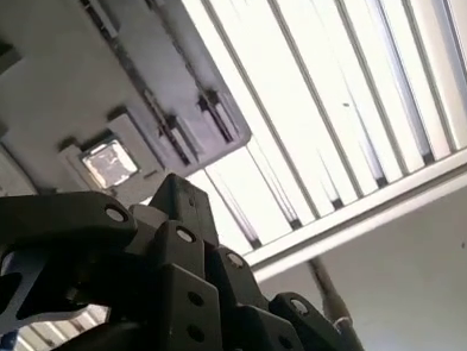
1. For a two-finger grasp, how wide is the square silver processor located at x=109, y=162 in centimetres?
about 3.6 centimeters
2. Work out how far the square silver processor located at x=109, y=162 is from the camera's viewpoint. (in centimetres)
about 36.3 centimeters
